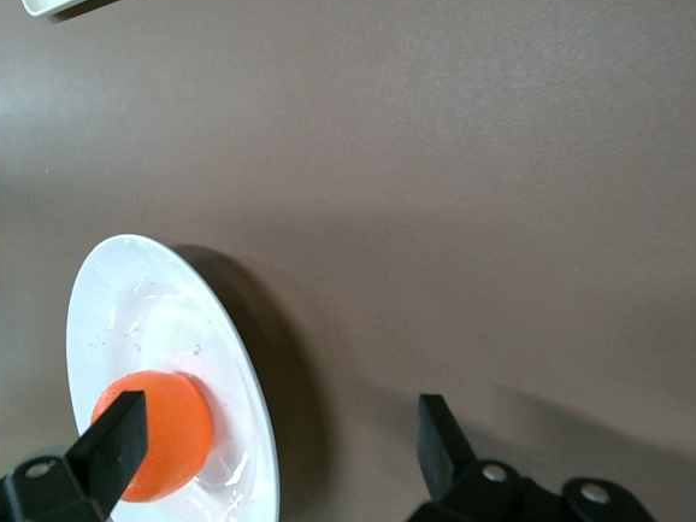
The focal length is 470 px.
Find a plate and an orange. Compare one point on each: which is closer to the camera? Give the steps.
Plate: pixel (143, 311), depth ≈ 31.7 cm
Orange: pixel (178, 418), depth ≈ 26.6 cm
Depths: 26.6 < 31.7
Closer to the camera: orange
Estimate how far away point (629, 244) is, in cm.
15.1
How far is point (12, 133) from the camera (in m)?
0.47
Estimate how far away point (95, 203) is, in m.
0.38
